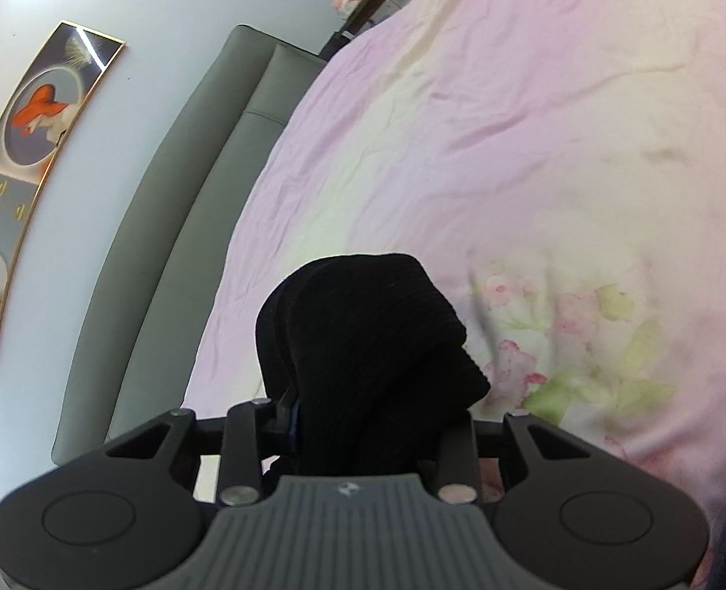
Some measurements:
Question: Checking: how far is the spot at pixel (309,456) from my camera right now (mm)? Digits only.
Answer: 89

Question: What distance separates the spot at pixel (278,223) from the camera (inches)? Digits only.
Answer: 27.5

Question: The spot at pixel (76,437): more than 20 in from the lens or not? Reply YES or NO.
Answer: YES

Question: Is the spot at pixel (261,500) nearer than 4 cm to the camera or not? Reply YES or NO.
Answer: NO

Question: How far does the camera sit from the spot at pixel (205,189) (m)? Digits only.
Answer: 1.053

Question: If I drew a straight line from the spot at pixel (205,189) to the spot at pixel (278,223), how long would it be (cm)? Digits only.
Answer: 52.5

